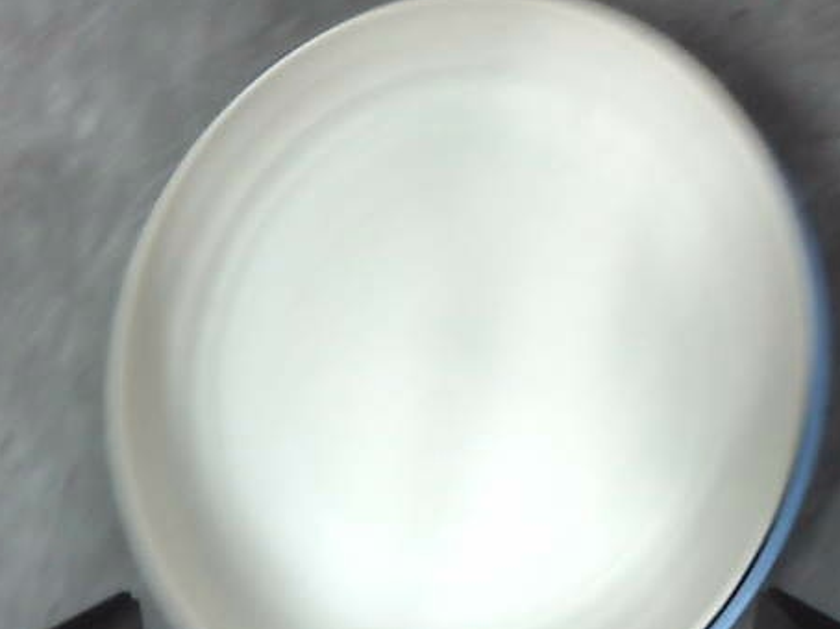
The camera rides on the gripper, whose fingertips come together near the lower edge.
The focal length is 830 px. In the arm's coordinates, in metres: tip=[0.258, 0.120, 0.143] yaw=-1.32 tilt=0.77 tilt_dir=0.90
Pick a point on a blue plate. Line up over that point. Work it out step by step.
Blue plate: pixel (766, 568)
Where the gripper would land: (652, 613)
Error right in the image ≈ 0.027 m
Error up in the image ≈ 0.011 m
Image right, in the arm's axes = (cos(yaw), sin(yaw)) = (cos(-1.32), sin(-1.32)) = (0.248, -0.969)
Image up, in the arm's axes = (-sin(yaw), cos(yaw)) = (0.969, 0.248)
Move = error right × image right + error up × image up = 0.027 × (0.248, -0.969) + 0.011 × (0.969, 0.248) = (0.017, -0.023) m
New position = tip + move = (0.258, 0.120) + (0.017, -0.023) = (0.275, 0.097) m
Length of the move = √(0.017² + (-0.023)²) = 0.029 m
Already lined up (within 0.02 m)? 0.029 ≥ 0.02, so no
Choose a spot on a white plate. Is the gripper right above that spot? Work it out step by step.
White plate: pixel (461, 365)
Where the gripper would land: (652, 613)
Error right in the image ≈ -0.057 m
Error up in the image ≈ 0.073 m
Image right, in the arm's axes = (cos(yaw), sin(yaw)) = (cos(-1.32), sin(-1.32)) = (0.248, -0.969)
Image up, in the arm's axes = (-sin(yaw), cos(yaw)) = (0.969, 0.248)
Move = error right × image right + error up × image up = -0.057 × (0.248, -0.969) + 0.073 × (0.969, 0.248) = (0.057, 0.073) m
New position = tip + move = (0.258, 0.120) + (0.057, 0.073) = (0.315, 0.193) m
Length of the move = √(0.057² + 0.073²) = 0.093 m
Lined up (within 0.02 m)? 0.093 ≥ 0.02, so no
